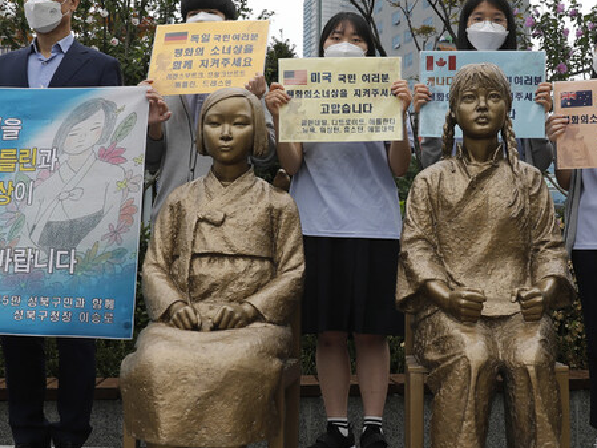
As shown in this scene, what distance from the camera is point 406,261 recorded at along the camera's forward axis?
362 cm

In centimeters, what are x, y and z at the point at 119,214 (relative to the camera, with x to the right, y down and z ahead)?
(-93, -5, 443)

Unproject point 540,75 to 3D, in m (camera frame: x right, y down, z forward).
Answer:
(1.28, -0.79, 4.28)

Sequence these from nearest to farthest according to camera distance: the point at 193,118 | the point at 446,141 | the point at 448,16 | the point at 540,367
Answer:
the point at 540,367 < the point at 446,141 < the point at 193,118 < the point at 448,16

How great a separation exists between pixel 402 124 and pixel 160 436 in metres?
1.97

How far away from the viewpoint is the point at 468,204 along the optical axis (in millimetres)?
3619

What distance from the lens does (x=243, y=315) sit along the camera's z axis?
348 centimetres

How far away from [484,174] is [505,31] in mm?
1193

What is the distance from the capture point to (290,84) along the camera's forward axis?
14.3ft

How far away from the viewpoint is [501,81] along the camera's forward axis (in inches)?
141

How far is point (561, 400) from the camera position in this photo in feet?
11.1

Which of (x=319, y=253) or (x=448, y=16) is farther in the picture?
(x=448, y=16)

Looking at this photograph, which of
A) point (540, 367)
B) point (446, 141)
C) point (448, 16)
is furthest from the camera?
point (448, 16)

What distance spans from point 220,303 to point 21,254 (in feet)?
4.63

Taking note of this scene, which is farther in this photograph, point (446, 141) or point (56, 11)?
point (56, 11)

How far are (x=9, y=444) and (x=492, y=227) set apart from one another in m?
3.93

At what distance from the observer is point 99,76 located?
4.76 meters

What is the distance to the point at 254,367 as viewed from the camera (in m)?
3.30

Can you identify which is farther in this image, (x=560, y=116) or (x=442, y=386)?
(x=560, y=116)

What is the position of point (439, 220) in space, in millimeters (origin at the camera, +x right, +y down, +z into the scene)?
(630, -18, 3664)

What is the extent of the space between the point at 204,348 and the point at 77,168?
1.60 meters

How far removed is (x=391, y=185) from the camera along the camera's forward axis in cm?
459

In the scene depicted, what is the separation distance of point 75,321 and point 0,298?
42 centimetres
